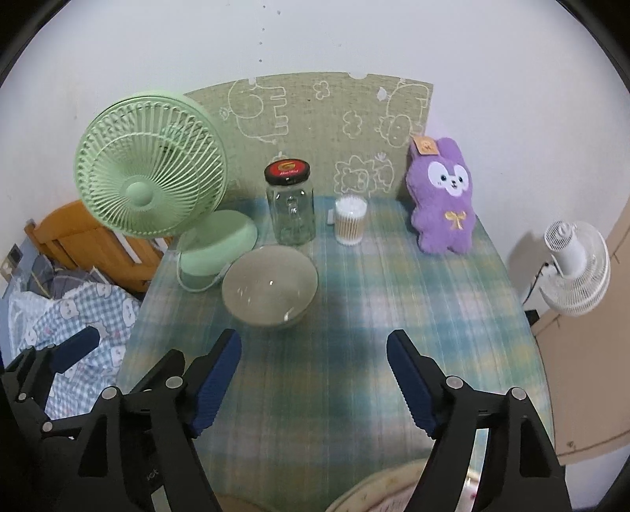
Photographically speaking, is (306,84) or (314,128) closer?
(306,84)

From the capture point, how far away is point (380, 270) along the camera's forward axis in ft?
1.295

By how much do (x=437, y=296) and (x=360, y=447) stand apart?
0.838 ft

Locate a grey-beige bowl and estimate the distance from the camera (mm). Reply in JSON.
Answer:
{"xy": [270, 287], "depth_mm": 350}

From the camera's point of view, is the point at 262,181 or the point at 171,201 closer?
the point at 171,201

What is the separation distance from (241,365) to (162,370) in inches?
8.34

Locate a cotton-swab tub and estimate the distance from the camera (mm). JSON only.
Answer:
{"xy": [349, 220], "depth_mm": 389}

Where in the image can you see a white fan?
(574,267)

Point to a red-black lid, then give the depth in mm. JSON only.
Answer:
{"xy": [287, 173], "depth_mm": 341}

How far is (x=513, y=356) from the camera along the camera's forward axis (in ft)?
0.890

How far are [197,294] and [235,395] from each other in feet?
0.612

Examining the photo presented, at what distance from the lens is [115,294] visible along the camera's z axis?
2.111 feet

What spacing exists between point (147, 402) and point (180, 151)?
0.238m

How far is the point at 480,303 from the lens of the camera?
1.112ft

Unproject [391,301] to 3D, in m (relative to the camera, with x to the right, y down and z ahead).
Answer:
(0.119, 0.048, 0.356)

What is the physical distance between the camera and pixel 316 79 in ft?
1.044

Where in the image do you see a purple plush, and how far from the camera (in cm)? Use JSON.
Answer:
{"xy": [443, 196], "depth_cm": 36.2}

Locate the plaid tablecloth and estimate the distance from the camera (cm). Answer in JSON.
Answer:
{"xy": [354, 299], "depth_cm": 36.1}

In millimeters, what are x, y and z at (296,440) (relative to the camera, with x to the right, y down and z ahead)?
(-20, 204, 238)

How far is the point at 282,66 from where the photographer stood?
29.7 centimetres

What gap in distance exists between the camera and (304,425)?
0.820ft

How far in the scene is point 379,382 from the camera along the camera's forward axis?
28.0 cm

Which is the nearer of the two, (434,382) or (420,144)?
(434,382)
